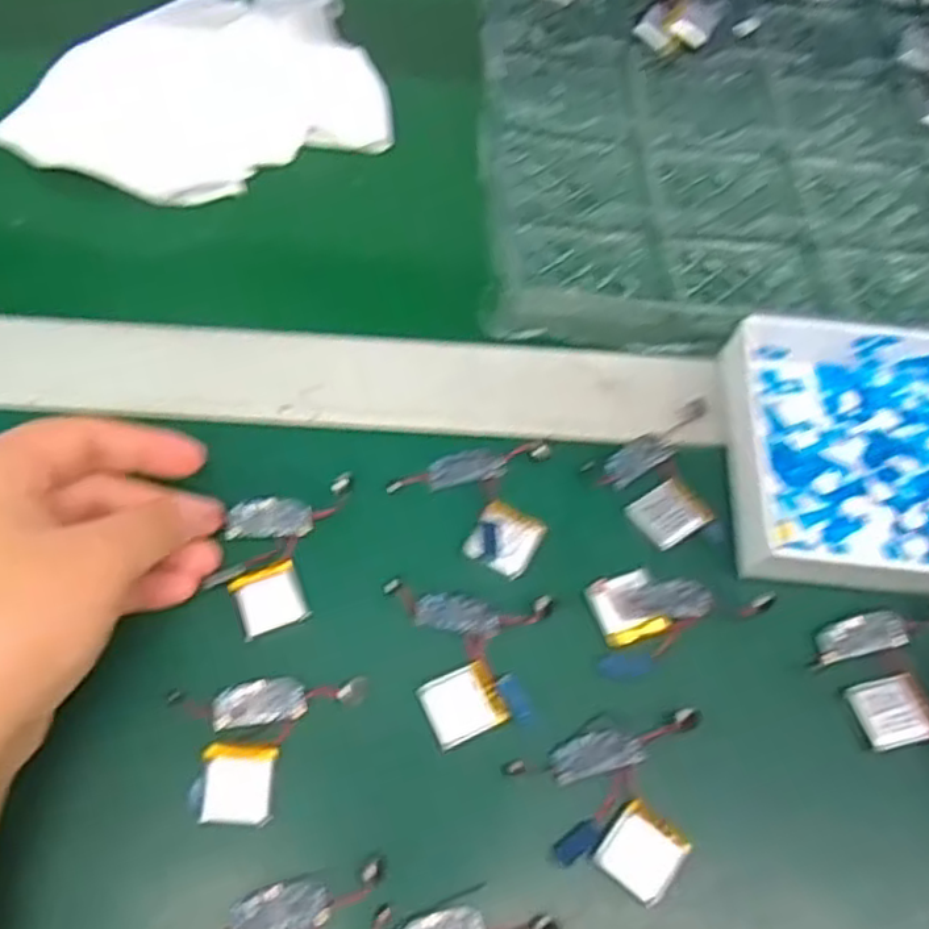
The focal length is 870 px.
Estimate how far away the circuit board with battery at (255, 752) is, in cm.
27.7
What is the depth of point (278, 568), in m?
0.299
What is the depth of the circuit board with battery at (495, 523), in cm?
32.3
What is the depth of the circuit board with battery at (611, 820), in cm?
27.5
